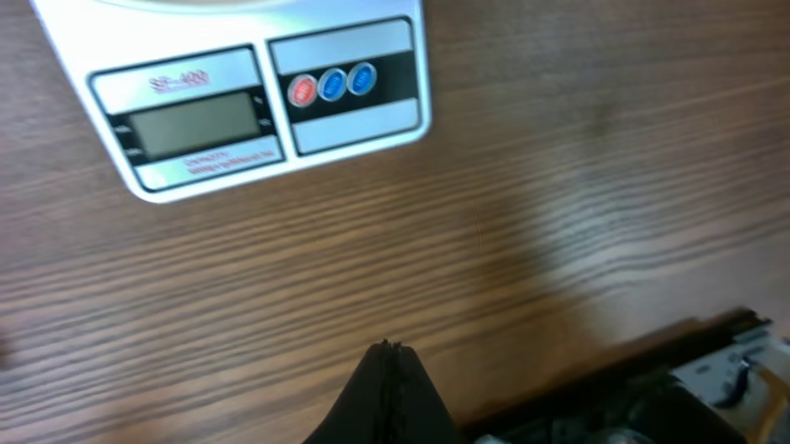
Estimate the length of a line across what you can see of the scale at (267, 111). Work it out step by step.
True size ≈ 15.6 cm
Opposite edges: (82, 101), (431, 101)
Size in the image = 431 − 82 = 349 px
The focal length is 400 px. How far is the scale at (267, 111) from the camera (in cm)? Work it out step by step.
Distance = focal length × true size / size in the image = 400 × 15.6 / 349 = 17.9 cm
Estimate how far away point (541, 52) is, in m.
0.234
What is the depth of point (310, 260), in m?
0.241
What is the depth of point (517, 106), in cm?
24.2
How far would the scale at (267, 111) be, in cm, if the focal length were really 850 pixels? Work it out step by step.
Distance = focal length × true size / size in the image = 850 × 15.6 / 349 = 38.0 cm
